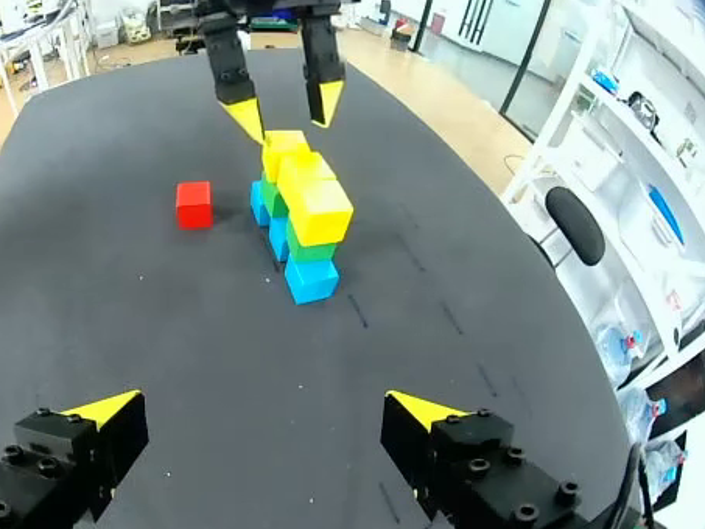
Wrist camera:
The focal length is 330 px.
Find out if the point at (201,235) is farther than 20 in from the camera No
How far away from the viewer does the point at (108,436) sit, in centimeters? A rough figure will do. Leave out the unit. 6
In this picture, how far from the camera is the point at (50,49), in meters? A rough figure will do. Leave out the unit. 1.63
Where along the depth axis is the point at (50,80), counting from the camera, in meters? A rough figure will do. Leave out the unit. 1.49
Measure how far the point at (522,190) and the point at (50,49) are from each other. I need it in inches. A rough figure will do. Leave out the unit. 160
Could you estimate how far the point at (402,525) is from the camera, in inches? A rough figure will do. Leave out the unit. 7
